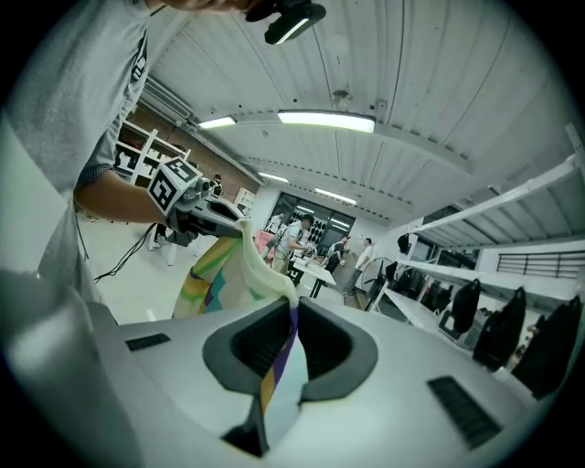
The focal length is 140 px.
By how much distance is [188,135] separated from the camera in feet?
9.069

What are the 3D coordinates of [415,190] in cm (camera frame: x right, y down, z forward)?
(236.7, -77.9, 213.4)

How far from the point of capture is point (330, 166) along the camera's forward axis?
296.7cm

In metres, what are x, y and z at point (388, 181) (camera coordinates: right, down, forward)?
(1.904, -0.987, 2.382)

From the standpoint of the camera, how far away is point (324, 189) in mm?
3714

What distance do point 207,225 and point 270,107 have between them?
2.516 metres

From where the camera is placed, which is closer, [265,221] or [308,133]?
[308,133]

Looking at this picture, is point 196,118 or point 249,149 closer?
point 196,118

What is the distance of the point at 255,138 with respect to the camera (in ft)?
9.661

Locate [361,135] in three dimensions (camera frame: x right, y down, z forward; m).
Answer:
(0.980, -1.388, 1.671)

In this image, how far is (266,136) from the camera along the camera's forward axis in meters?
2.711

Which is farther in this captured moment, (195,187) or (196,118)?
(196,118)

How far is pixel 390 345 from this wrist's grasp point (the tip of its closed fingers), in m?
0.081

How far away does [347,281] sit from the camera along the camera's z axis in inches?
168.08

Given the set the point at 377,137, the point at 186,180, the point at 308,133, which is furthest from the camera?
the point at 308,133

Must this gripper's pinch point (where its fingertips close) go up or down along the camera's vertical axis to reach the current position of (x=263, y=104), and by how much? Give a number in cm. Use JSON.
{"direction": "up", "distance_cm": 207.7}

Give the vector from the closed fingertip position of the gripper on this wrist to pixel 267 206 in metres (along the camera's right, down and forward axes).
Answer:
(-1.143, -1.076, 5.599)

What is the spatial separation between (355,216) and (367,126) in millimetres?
4072

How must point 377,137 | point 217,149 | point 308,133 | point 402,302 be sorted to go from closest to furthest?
point 402,302 < point 377,137 < point 308,133 < point 217,149

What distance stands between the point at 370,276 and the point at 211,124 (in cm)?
591.3

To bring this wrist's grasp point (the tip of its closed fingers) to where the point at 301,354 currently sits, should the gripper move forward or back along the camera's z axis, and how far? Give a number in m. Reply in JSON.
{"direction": "forward", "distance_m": 0.495}

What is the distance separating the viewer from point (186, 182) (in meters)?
0.191

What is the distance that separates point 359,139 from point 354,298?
3.801 m

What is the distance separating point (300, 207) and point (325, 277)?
3.953 m

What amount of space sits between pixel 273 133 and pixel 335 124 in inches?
68.95

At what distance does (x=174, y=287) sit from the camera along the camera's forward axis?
133.4 centimetres

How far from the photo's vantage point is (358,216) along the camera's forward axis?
481.1 centimetres
